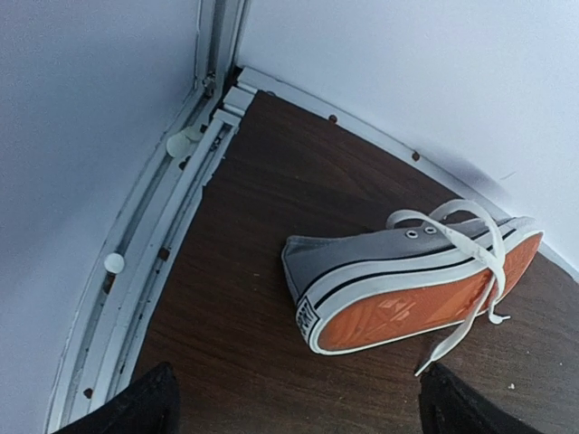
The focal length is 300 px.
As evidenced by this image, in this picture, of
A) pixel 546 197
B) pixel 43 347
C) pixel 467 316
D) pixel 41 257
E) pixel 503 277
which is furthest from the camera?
pixel 546 197

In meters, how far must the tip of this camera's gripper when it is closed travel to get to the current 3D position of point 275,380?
0.10

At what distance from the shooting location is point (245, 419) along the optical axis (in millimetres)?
172

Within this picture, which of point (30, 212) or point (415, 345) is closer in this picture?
point (30, 212)

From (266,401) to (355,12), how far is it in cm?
27.1

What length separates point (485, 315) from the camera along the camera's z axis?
25.4 cm

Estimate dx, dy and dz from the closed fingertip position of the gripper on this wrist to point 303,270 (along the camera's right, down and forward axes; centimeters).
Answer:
(0.3, -2.6, 8.8)

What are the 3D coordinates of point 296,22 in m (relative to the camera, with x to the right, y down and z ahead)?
(-0.001, -0.153, 0.193)

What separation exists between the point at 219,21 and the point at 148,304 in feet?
0.70

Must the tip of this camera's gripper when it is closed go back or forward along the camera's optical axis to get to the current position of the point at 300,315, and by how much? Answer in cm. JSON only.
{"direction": "forward", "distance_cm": 7.4}

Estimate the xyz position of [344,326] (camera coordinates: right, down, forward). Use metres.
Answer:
(0.026, 0.055, 0.161)

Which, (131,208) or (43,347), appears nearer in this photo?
(43,347)

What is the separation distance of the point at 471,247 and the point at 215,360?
0.18 meters

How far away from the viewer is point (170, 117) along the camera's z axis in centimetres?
24.0

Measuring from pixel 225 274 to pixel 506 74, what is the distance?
245 mm

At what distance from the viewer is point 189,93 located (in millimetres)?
258

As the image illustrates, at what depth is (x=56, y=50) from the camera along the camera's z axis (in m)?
0.07

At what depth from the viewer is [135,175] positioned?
21.7 cm

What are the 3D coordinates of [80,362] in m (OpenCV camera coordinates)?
(-0.164, 0.103, 0.175)

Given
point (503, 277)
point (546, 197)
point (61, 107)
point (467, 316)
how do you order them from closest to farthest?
point (61, 107) < point (503, 277) < point (467, 316) < point (546, 197)

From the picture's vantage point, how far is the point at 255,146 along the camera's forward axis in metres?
0.22

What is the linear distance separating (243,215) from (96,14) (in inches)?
6.03

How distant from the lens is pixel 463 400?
65mm

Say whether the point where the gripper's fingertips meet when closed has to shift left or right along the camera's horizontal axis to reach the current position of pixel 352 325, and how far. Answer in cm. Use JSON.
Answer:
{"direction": "right", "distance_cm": 3.0}

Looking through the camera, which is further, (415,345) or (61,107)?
(415,345)

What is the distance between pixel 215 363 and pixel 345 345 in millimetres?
83

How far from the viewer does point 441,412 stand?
0.08 meters
